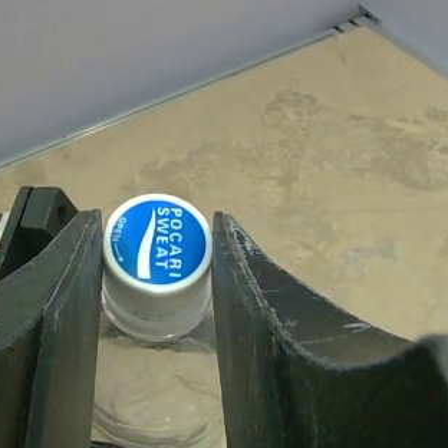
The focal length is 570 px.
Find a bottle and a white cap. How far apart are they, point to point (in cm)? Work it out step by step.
Bottle: at (160, 286), depth ≈ 12.9 cm
White cap: at (157, 234), depth ≈ 13.7 cm
Offset in the image plane ≈ 1.1 cm
Depth offset = 13.7 − 12.9 = 0.8 cm
Distance = √(offset in the image plane² + depth offset²) = √(1.1² + 0.8²) = 1.4 cm
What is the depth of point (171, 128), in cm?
76.5
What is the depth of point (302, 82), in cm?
79.3
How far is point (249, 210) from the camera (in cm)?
64.1
